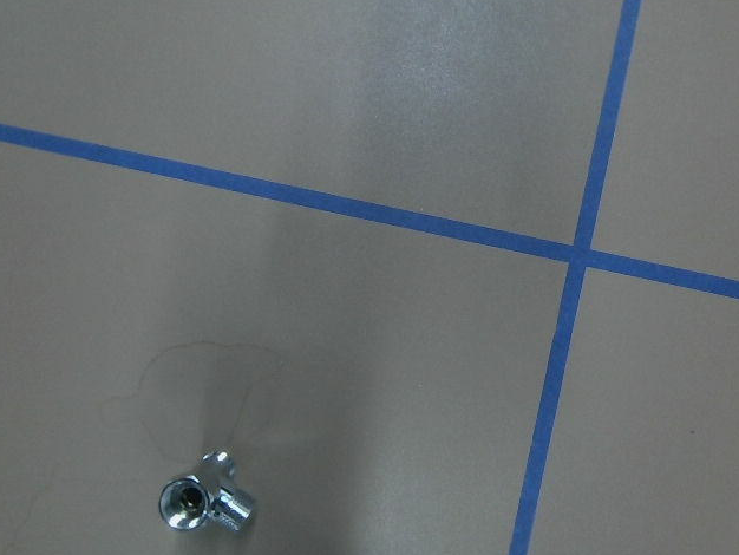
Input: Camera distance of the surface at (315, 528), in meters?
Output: 0.314 meters
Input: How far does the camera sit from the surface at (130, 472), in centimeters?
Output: 31.5 centimeters
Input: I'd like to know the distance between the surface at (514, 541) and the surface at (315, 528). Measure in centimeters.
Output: 11.4 centimeters
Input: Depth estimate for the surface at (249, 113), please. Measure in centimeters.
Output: 32.3 centimeters
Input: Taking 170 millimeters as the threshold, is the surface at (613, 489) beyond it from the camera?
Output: yes
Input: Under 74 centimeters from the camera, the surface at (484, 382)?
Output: yes
